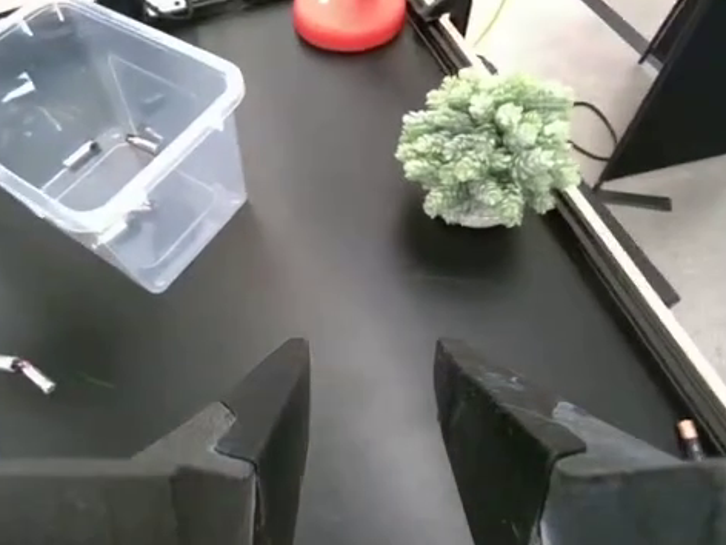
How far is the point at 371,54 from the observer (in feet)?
2.13

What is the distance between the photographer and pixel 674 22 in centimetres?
182.8

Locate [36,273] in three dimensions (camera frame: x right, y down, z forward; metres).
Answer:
(-0.332, 0.001, 0.475)

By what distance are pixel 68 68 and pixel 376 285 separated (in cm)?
39.3

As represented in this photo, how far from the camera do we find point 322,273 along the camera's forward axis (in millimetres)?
483

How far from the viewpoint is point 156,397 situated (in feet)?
1.37

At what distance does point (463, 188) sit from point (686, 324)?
1.26m

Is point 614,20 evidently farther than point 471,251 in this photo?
Yes

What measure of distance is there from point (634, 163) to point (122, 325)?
5.088ft

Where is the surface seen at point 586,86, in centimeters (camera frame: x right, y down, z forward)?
(81.7, -68.2, 190.4)

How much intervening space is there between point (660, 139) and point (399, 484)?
1462 millimetres

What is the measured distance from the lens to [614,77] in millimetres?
1935

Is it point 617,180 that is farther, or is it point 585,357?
point 617,180

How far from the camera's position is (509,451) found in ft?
0.23

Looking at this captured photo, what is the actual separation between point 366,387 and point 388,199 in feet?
0.67

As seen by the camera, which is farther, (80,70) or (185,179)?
(80,70)

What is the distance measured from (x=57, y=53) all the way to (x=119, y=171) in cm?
13.1

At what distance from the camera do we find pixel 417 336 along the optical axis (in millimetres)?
453

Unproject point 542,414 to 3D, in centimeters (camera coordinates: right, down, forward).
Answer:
(2.5, 2.0, 7.2)

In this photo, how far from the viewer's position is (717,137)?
155.2 cm

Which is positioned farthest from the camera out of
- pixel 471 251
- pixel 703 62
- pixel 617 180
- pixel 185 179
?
pixel 617 180

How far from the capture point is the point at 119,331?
44.6 centimetres

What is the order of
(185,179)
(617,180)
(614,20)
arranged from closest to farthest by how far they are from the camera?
(185,179) < (617,180) < (614,20)
